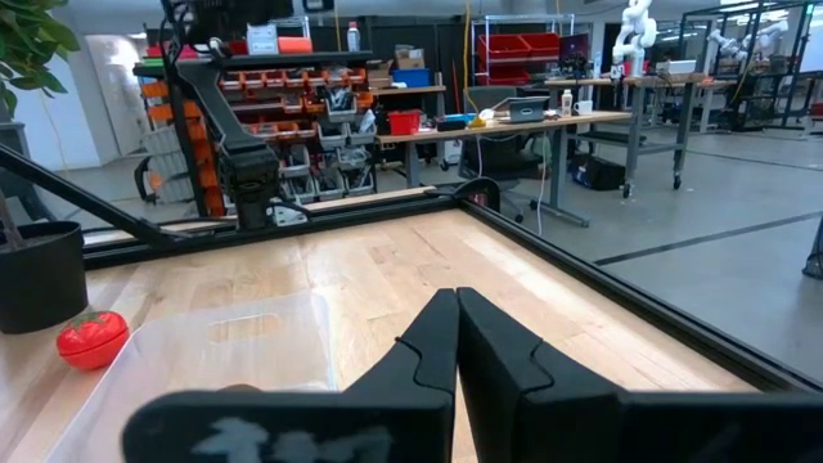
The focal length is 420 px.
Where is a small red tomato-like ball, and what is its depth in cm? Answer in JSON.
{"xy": [93, 338], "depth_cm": 37.5}
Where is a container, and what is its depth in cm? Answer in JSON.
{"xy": [255, 342], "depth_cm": 41.9}
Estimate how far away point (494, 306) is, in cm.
9.1
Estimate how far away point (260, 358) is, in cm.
39.4
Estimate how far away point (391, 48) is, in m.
3.989
